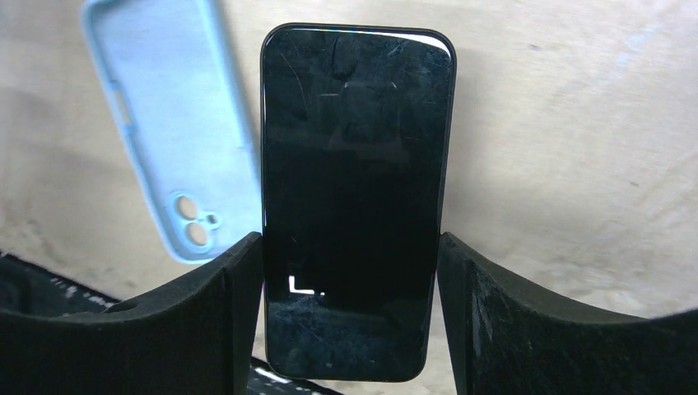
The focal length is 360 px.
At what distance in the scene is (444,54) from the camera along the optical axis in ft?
0.41

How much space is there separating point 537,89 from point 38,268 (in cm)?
36.0

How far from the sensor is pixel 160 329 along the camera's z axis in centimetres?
6.6

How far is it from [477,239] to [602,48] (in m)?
0.10

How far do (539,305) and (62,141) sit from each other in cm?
28.1

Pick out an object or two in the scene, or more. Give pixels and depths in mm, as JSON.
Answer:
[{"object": "black phone", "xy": [355, 164], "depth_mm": 134}]

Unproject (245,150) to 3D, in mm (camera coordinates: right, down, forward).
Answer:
(-60, -29, 194)

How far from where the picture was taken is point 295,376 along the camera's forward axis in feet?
0.51

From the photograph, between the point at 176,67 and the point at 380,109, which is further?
the point at 176,67

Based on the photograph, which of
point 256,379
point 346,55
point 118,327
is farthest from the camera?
point 256,379

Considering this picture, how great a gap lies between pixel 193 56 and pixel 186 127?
0.125ft

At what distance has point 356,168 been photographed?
0.13 meters

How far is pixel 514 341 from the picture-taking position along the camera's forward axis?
7.6 cm

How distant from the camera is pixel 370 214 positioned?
138mm

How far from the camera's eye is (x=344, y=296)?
5.72 inches

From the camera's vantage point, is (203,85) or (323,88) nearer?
(323,88)

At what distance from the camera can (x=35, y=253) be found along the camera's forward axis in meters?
0.27

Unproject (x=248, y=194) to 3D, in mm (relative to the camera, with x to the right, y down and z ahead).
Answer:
(-61, -5, 202)
